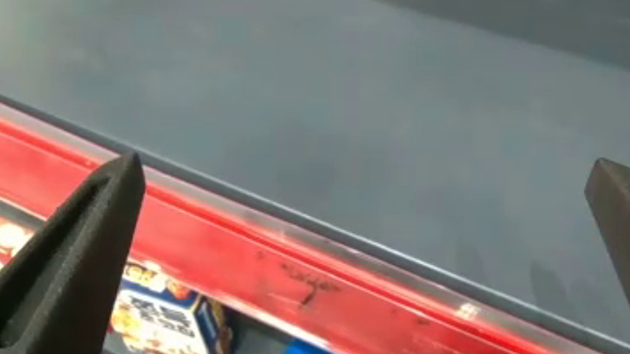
Operator: The dark grey shelf located at (475, 69) closer than 50cm to the lens?
Robot: yes
Operator: Need depth of the spot at (558, 172) from the camera.
Robot: 24.5cm
Operator: Let me know the depth of the spot at (485, 282).
Robot: 21.3cm
Operator: is the spot at (243, 64) nearer to camera compared to the spot at (602, 310)
Robot: no
Operator: Length of the straight line joining the dark grey shelf located at (475, 69) and the spot at (165, 96)?
Robot: 14.7cm
Operator: need distance the spot at (243, 64) to the spot at (485, 282)
Robot: 14.5cm
Operator: Depth estimate for the spot at (23, 119), please.
Robot: 24.7cm
Operator: What distance is the spot at (165, 96) from the camera at?
Robot: 25.4cm
